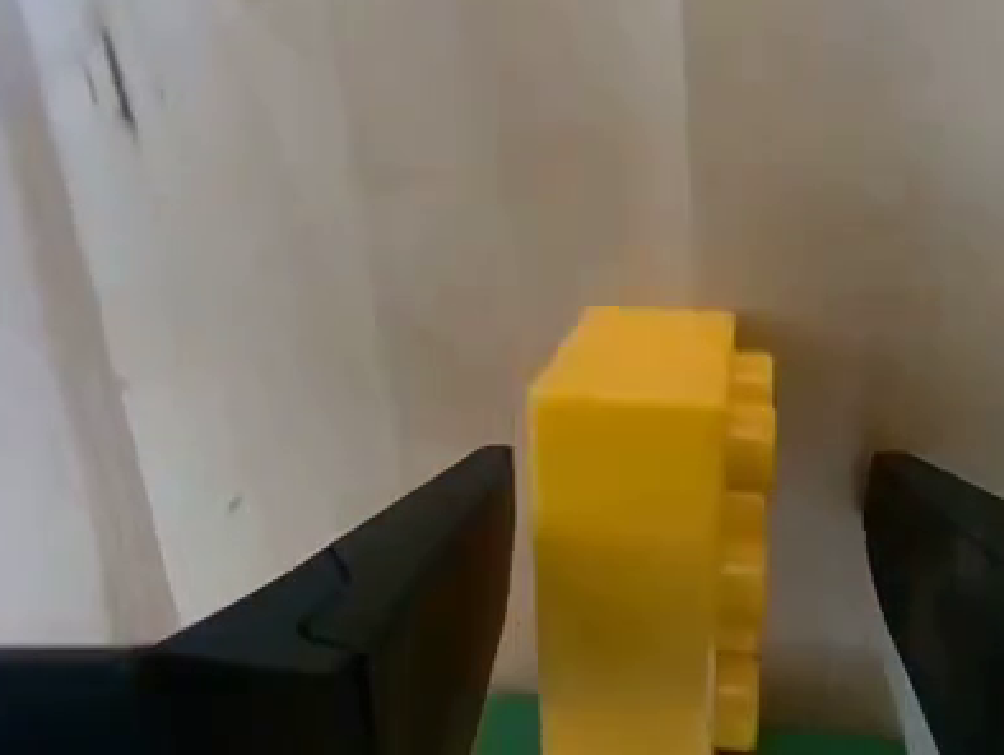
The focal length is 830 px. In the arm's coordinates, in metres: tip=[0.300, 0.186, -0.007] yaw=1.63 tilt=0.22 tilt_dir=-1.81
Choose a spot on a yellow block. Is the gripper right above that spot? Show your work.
Yellow block: at (633, 526)
Where the gripper would land: (700, 488)
Offset right in the image ≈ -0.004 m
Offset up in the image ≈ 0.008 m (measured in the arm's xy plane; from this camera angle, the point appears below the landing spot)
Image right, in the arm's axes = (cos(yaw), sin(yaw)) = (cos(1.63), sin(1.63)) = (-0.059, 0.998)
Image up, in the arm's axes = (-sin(yaw), cos(yaw)) = (-0.998, -0.059)
Move = offset right × image right + offset up × image up = -0.004 × (-0.059, 0.998) + 0.008 × (-0.998, -0.059) = (-0.008, -0.004) m
Target = tip + move = (0.300, 0.186) + (-0.008, -0.004) = (0.292, 0.182) m
Length of the move = √((-0.008)² + (-0.004)²) = 0.009 m
Lined up (within 0.02 m)? 0.009 < 0.02, so yes
